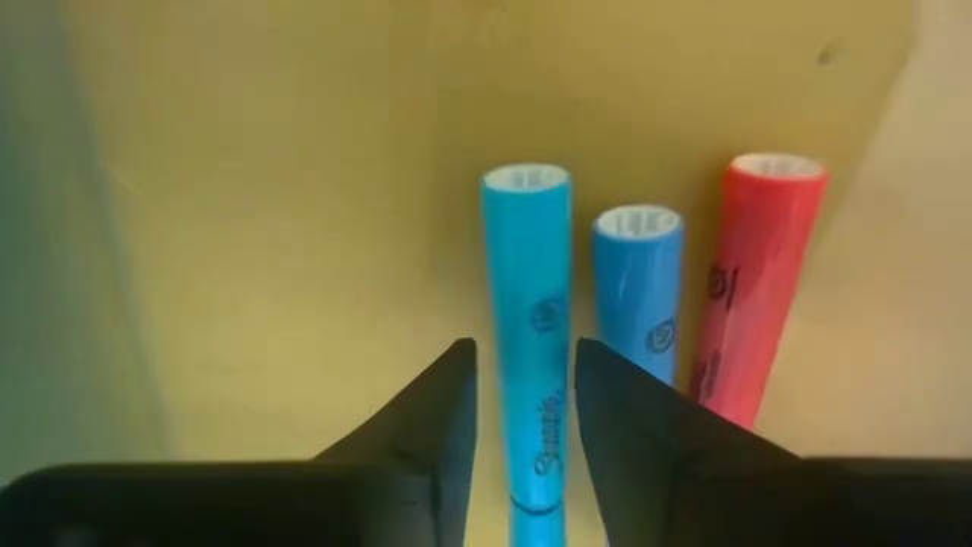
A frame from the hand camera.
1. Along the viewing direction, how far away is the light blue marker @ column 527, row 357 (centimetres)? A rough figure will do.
11
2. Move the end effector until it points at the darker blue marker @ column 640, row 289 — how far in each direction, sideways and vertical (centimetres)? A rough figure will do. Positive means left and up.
-2, 2
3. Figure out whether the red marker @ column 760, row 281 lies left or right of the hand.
right
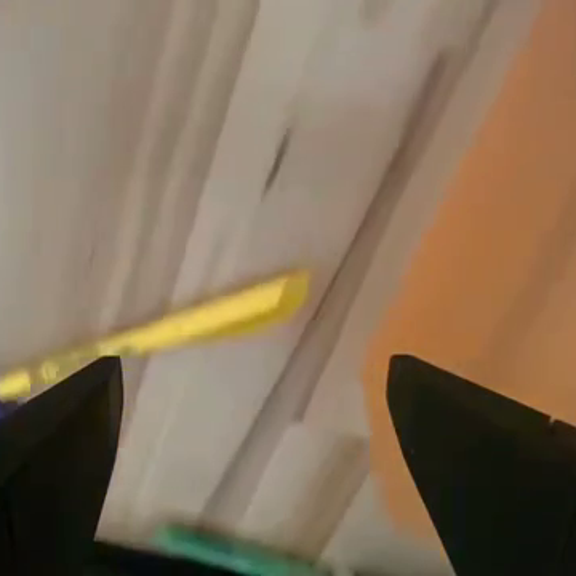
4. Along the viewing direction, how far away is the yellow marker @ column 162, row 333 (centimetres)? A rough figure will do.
20
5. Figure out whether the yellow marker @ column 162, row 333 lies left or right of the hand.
left
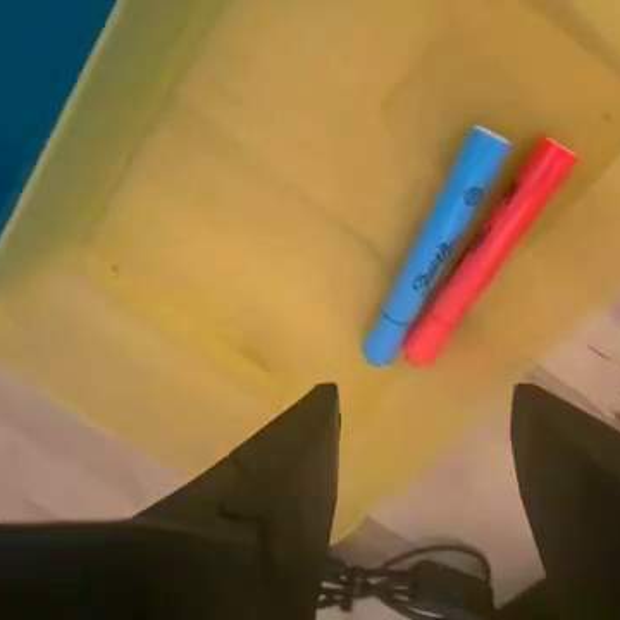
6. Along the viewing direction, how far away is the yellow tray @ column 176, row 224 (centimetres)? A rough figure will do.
27
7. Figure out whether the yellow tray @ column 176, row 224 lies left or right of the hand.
left
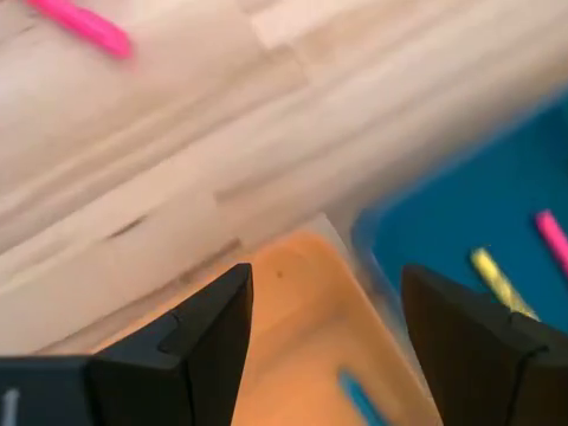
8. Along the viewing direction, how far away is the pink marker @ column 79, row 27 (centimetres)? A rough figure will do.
20
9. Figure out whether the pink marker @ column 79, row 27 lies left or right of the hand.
left
